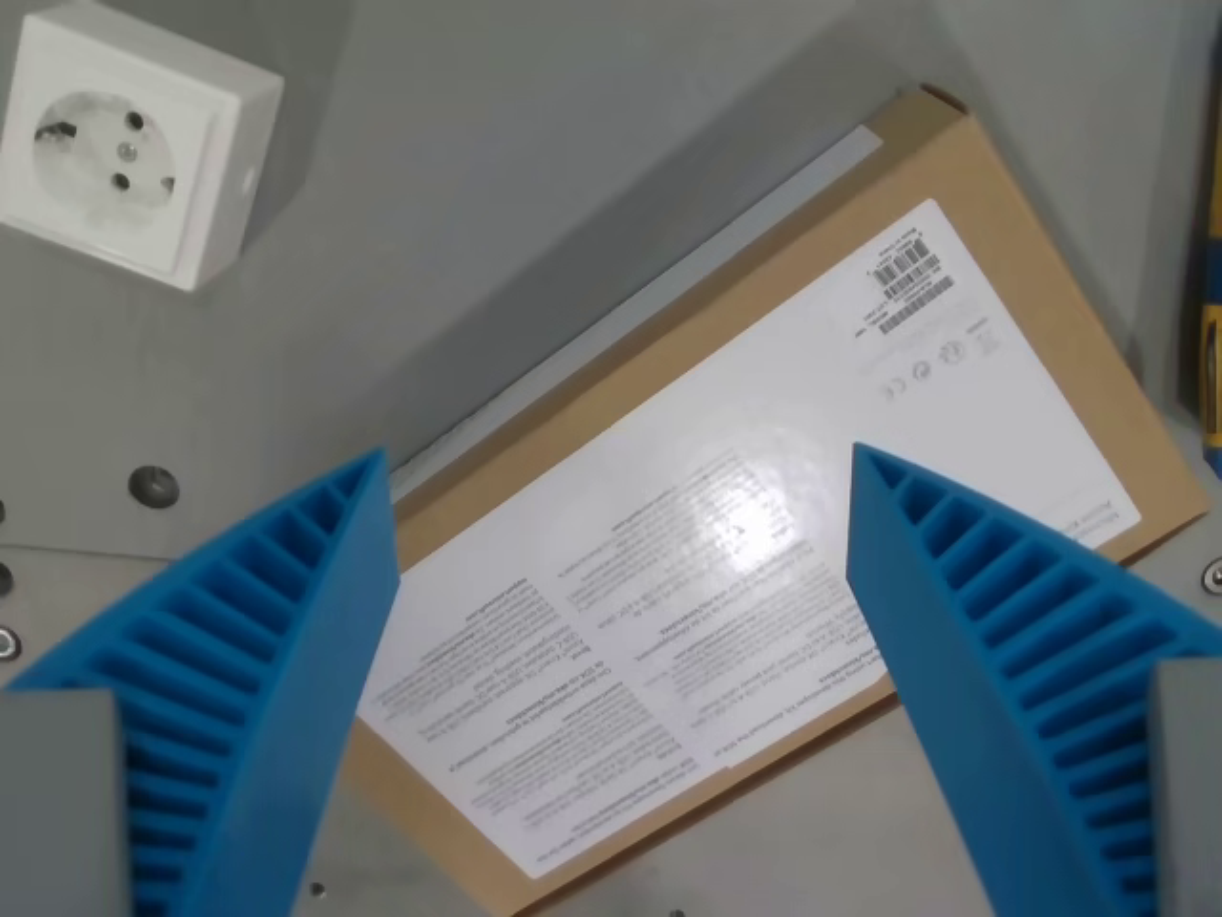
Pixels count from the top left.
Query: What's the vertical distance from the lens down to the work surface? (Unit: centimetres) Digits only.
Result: 38.5
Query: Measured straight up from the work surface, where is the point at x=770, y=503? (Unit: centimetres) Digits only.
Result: 6.1
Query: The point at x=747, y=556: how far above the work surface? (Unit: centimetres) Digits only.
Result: 6.1
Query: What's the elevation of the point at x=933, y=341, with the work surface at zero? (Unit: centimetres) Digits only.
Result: 6.1
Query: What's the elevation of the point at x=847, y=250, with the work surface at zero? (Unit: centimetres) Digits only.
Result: 5.9
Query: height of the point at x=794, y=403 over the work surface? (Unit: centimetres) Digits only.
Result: 6.0
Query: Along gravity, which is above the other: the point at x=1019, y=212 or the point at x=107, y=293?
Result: point at x=1019, y=212
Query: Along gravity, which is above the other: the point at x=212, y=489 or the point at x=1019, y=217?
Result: point at x=1019, y=217
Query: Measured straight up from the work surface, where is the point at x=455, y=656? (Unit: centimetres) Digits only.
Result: 6.1
